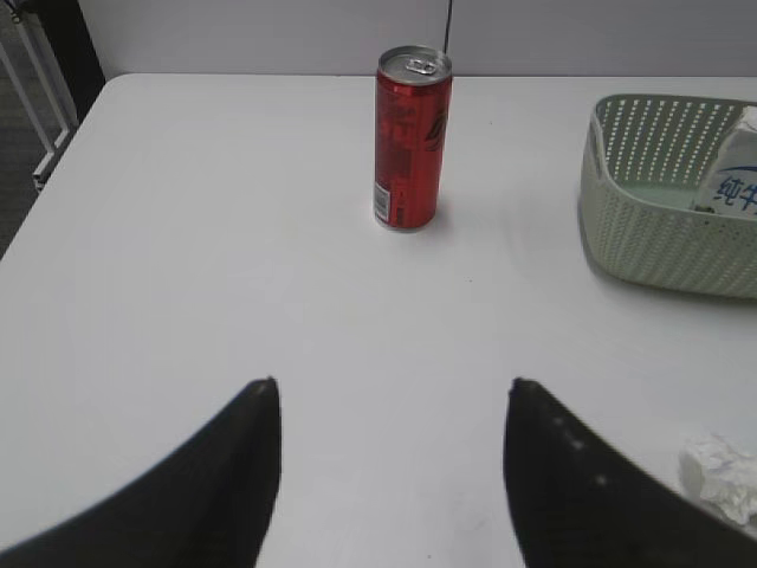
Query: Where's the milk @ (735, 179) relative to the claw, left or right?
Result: right
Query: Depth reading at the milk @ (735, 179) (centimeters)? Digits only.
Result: 45.8
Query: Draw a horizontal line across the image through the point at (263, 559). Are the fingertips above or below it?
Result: above
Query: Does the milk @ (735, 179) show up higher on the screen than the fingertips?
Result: yes
